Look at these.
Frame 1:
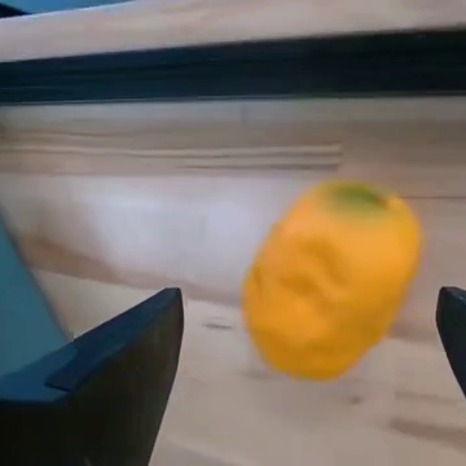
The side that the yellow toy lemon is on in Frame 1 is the right.
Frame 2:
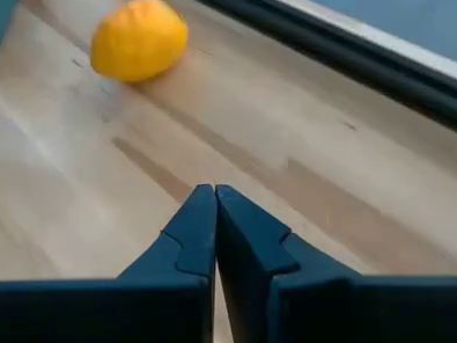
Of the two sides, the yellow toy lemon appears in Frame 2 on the left.
